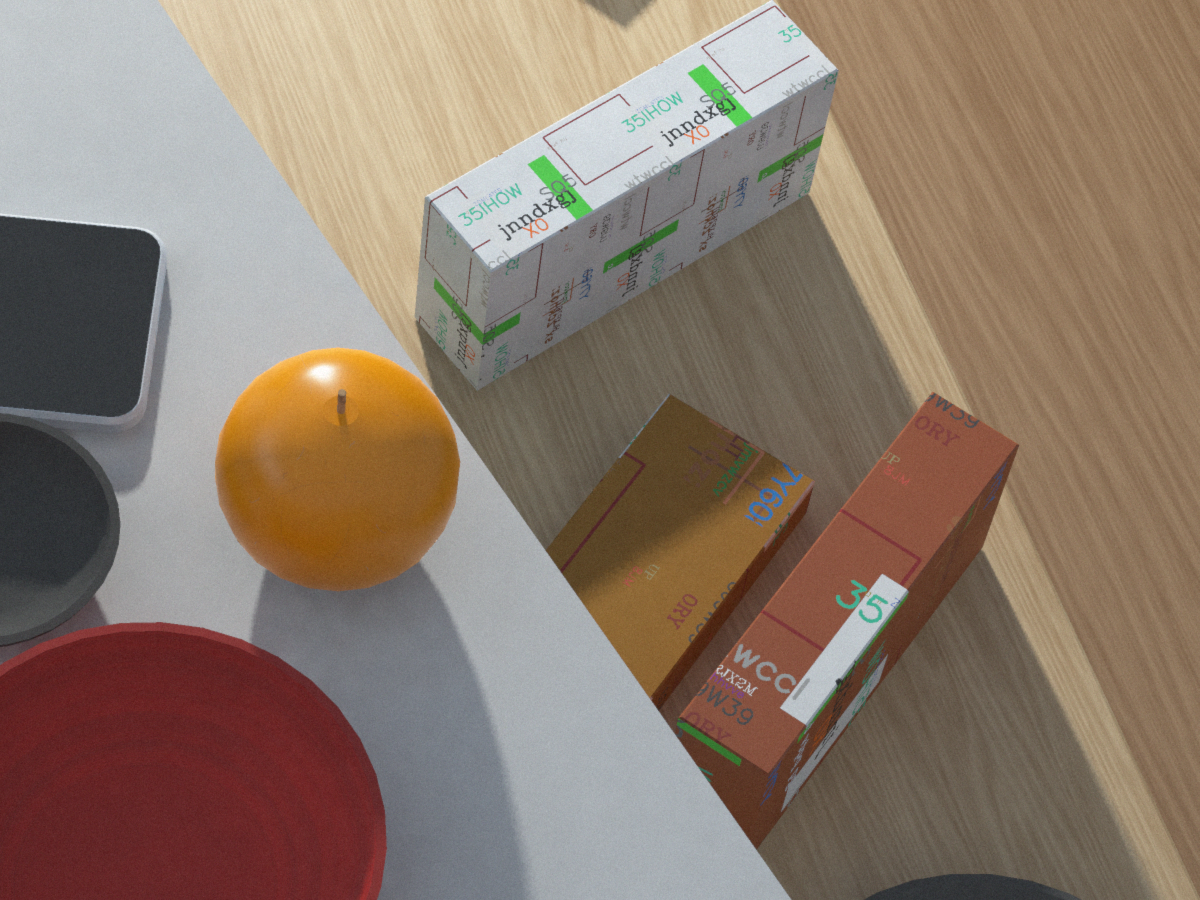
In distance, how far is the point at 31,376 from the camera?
1.19 metres

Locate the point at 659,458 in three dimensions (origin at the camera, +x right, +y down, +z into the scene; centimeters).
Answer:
(2.3, 0.3, 144.4)

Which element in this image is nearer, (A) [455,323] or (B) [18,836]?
(B) [18,836]

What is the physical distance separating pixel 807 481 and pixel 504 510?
27.7 cm

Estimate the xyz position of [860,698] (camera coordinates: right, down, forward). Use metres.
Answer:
(0.098, 0.094, 1.406)

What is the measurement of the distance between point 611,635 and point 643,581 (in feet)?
0.09

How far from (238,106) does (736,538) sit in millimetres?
292

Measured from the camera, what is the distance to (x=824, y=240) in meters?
1.54

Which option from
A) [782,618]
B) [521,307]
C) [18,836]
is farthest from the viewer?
[521,307]

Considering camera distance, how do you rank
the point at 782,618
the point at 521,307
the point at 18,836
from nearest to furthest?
the point at 18,836 → the point at 782,618 → the point at 521,307

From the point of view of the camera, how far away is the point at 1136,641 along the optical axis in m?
2.29

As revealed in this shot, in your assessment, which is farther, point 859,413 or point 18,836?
point 859,413

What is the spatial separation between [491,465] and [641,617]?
10.1cm

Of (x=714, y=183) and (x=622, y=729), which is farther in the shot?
(x=714, y=183)

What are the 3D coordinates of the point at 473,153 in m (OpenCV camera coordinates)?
(-0.052, -0.123, 1.543)

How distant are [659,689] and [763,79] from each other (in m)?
0.25

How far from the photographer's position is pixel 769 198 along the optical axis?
152.5 cm

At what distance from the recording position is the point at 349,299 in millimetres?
1227

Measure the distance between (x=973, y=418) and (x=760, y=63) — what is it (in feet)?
0.57

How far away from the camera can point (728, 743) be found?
1.32 metres

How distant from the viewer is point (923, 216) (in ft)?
8.02

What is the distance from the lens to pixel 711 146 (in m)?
1.45

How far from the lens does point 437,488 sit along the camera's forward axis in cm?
113.3
